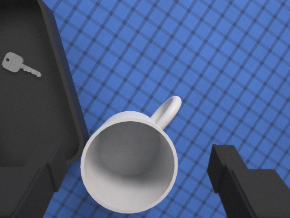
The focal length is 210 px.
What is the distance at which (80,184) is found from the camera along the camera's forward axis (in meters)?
0.267

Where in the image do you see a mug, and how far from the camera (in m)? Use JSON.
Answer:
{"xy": [131, 160], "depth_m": 0.266}

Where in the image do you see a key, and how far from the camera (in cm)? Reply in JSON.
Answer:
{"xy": [17, 64], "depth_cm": 24.7}

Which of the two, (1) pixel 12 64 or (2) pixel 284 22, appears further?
(2) pixel 284 22

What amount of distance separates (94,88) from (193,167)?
0.537ft

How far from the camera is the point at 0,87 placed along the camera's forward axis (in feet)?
0.821

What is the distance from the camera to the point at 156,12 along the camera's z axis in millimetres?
261

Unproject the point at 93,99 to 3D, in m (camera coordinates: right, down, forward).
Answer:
(-0.064, -0.012, 0.262)

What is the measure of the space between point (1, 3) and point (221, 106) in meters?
0.287

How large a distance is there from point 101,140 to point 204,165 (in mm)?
138

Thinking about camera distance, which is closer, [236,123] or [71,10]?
[71,10]

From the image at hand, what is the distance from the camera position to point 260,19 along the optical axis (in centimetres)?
27.2

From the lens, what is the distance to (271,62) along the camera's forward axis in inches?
10.86

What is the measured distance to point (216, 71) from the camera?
0.271m

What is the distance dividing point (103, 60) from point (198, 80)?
12.3 centimetres

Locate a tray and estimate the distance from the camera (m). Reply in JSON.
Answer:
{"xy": [32, 95], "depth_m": 0.253}

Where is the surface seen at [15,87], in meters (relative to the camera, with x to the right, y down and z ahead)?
(-0.155, -0.026, 0.251)

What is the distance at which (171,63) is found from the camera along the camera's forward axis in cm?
26.6

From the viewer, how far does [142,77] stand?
265 mm
